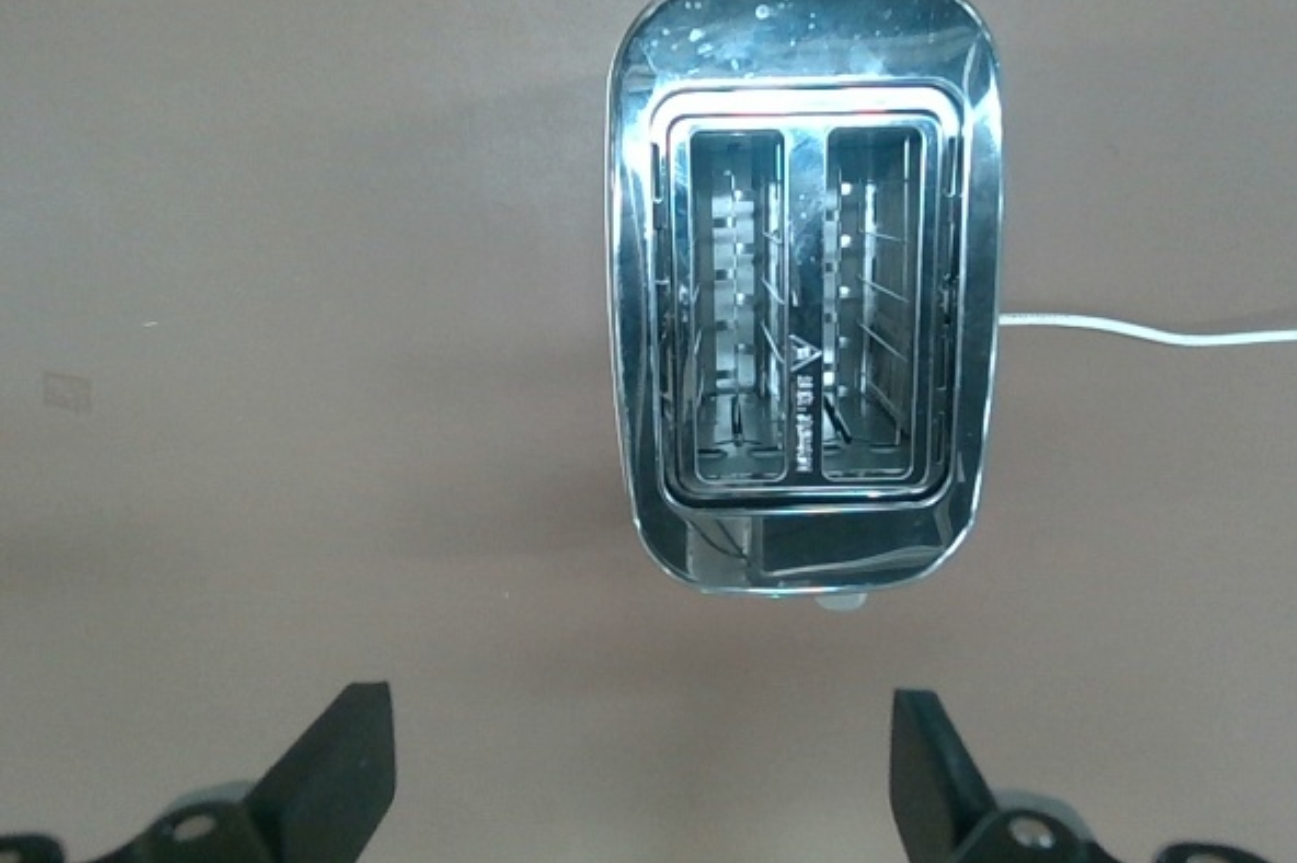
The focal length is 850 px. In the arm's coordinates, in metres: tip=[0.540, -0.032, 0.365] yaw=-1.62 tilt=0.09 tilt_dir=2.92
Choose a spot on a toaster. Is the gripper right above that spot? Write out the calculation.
Toaster: at (805, 288)
Where the gripper would land: (682, 451)
Offset right in the image ≈ 0.049 m
Offset up in the image ≈ 0.066 m
Image right, in the arm's axes = (cos(yaw), sin(yaw)) = (cos(-1.62), sin(-1.62)) = (-0.049, -0.999)
Image up, in the arm's axes = (-sin(yaw), cos(yaw)) = (0.999, -0.049)
Move = offset right × image right + offset up × image up = 0.049 × (-0.049, -0.999) + 0.066 × (0.999, -0.049) = (0.064, -0.052) m
New position = tip + move = (0.540, -0.032) + (0.064, -0.052) = (0.604, -0.084) m
Distance to move = √(0.064² + (-0.052)²) = 0.082 m
Lined up (within 0.02 m)? 0.082 ≥ 0.02, so no
